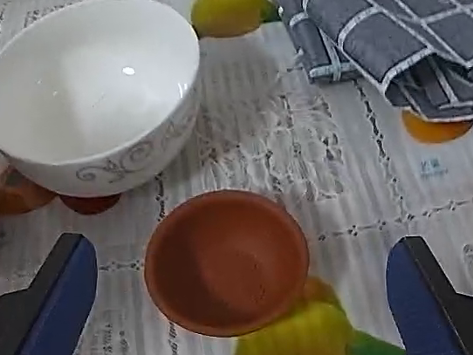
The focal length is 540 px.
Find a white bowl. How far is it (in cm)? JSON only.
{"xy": [88, 99], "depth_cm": 32.1}
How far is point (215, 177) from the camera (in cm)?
28.5
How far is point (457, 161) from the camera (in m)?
0.28
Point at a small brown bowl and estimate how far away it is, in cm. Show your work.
Pixel: (229, 257)
Edge pixels: (144, 263), (308, 263)
Size in pixels = 308 − 144 = 164 px
Actual size ≈ 7.1 cm
Depth = focal length × actual size / size in pixels = 540 × 7.1 / 164 = 23.4 cm
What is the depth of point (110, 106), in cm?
32.1
